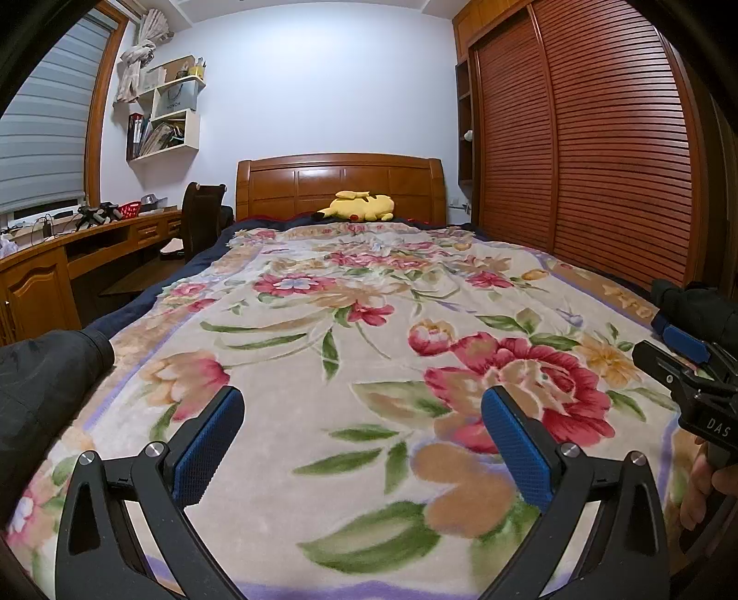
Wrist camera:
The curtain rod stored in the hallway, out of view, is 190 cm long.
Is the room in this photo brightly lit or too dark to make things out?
Brightly lit

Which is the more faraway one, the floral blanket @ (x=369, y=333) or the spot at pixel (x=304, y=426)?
Probably the floral blanket @ (x=369, y=333).

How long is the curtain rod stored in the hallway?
190 cm

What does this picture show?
A wide-angle view of a bedroom with a flower-patterned bed, a yellow plush toy, a desk and a wooden wardrobe, with gripper jaws in the foreground.

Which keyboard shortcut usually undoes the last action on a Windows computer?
Ctrl+Z

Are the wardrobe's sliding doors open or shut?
The wardrobe doors are shut.

